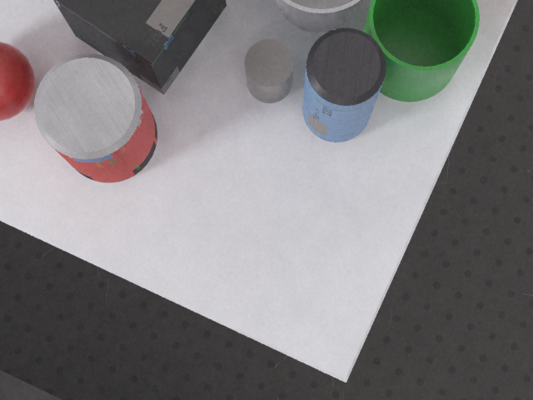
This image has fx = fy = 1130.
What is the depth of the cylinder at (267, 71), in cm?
83.5
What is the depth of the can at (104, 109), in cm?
76.4
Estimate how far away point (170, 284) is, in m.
0.863
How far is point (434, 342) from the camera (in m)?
1.569
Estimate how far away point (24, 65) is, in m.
0.847
